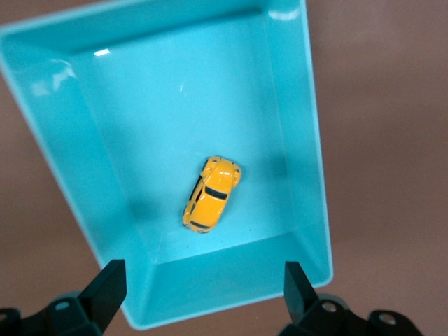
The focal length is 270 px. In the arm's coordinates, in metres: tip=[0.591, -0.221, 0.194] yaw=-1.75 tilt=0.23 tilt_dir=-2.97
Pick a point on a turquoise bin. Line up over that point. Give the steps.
Turquoise bin: at (133, 90)
Going straight down, the gripper lands at: (203, 168)
Error right in the picture ≈ -0.078 m
Error up in the picture ≈ 0.095 m
Picture right, in the arm's axes = (cos(yaw), sin(yaw)) = (cos(-1.75), sin(-1.75)) = (-0.178, -0.984)
Picture up, in the arm's axes = (-sin(yaw), cos(yaw)) = (0.984, -0.178)
Move = error right · picture right + error up · picture up = -0.078 · (-0.178, -0.984) + 0.095 · (0.984, -0.178) = (0.107, 0.060) m
New position = tip + move = (0.591, -0.221) + (0.107, 0.060) = (0.698, -0.161) m
Distance to move = √(0.107² + 0.060²) = 0.123 m
Lined up already (within 0.02 m)? 0.123 ≥ 0.02, so no
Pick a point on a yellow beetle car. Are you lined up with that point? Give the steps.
Yellow beetle car: at (220, 176)
Going straight down, the gripper lands at: (203, 168)
Error right in the picture ≈ 0.020 m
Error up in the picture ≈ -0.009 m
Picture right, in the arm's axes = (cos(yaw), sin(yaw)) = (cos(-1.75), sin(-1.75)) = (-0.178, -0.984)
Picture up, in the arm's axes = (-sin(yaw), cos(yaw)) = (0.984, -0.178)
Move = error right · picture right + error up · picture up = 0.020 · (-0.178, -0.984) + (-0.009) · (0.984, -0.178) = (-0.012, -0.018) m
New position = tip + move = (0.591, -0.221) + (-0.012, -0.018) = (0.579, -0.239) m
Distance to move = √((-0.012)² + (-0.018)²) = 0.022 m
Lined up (within 0.02 m)? 0.022 ≥ 0.02, so no
